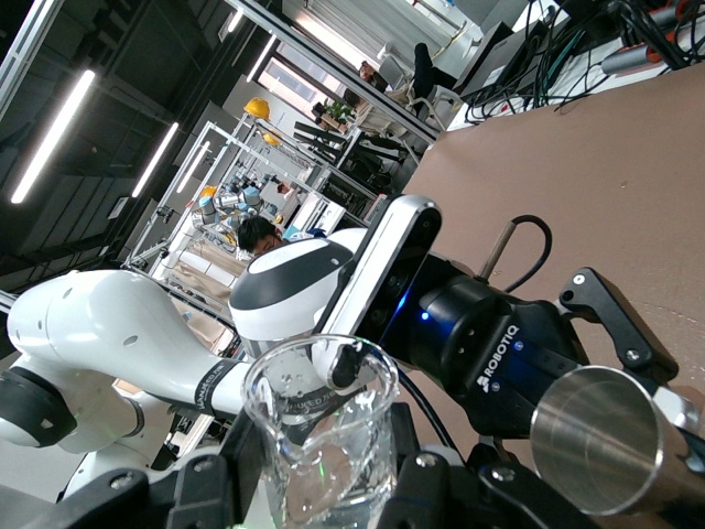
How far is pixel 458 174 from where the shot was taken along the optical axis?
106.0 centimetres

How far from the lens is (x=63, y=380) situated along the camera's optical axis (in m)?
0.486

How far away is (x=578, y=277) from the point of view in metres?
0.221

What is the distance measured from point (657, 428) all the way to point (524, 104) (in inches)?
37.50

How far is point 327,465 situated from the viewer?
0.144 m

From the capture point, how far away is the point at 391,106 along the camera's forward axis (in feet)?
4.418

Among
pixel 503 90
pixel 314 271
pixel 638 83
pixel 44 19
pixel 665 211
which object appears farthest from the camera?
pixel 44 19

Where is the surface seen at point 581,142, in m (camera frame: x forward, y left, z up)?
(0.671, -0.358, 0.196)

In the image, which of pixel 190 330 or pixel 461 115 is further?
pixel 461 115

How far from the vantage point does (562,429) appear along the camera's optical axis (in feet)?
0.513

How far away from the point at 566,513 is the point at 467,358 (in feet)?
0.527

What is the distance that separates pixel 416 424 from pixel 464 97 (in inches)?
38.78

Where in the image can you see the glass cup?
[321, 435]

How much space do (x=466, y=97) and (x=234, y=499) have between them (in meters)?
1.309

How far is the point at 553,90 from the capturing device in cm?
86.8

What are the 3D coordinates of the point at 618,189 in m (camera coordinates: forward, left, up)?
(0.539, -0.336, 0.099)

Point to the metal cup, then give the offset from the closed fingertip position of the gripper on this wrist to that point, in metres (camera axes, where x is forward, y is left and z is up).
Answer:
[600, 440], offset (-0.019, -0.095, 0.000)

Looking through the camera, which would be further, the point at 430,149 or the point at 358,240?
the point at 430,149

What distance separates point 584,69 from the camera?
79.0cm
